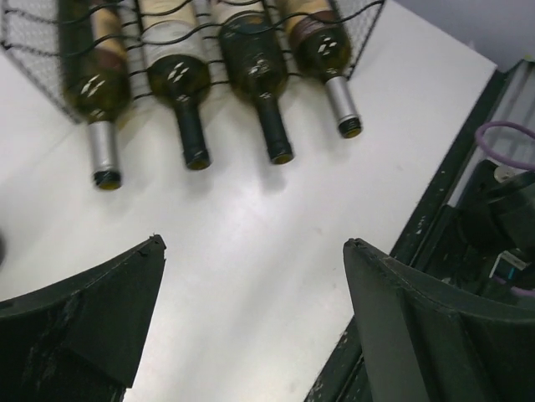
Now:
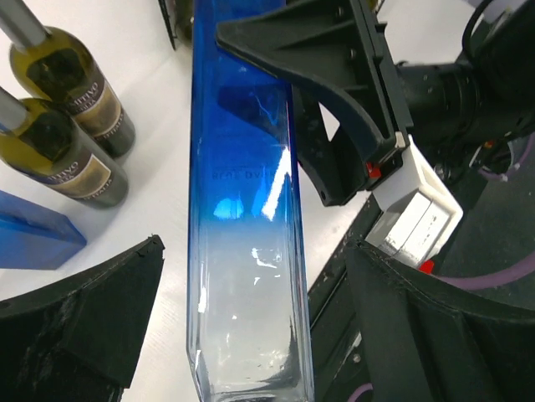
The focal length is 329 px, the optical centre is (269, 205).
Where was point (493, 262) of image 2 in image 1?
out of view
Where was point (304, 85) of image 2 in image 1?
out of view
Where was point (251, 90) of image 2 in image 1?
out of view
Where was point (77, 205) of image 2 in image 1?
out of view
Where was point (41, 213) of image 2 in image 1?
out of view
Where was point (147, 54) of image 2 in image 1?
[39, 130]
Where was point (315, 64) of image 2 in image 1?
out of view
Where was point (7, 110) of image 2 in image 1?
out of view
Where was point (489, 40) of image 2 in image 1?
moved
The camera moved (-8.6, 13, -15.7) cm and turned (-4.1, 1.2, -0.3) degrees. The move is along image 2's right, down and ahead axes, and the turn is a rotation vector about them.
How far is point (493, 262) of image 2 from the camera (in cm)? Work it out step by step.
Same point in image 1: out of view, so can't triangulate
Estimated depth ≈ 53.5 cm
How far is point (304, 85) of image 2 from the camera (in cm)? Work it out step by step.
Same point in image 1: out of view, so can't triangulate
Estimated depth ≈ 18.3 cm
